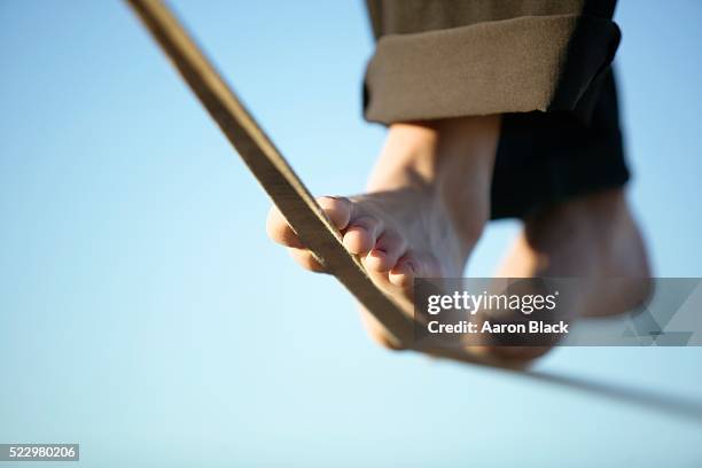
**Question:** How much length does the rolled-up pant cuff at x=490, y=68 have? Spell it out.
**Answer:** Eight inches

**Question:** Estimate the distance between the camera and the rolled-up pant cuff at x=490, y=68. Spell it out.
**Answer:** Thirty-nine inches

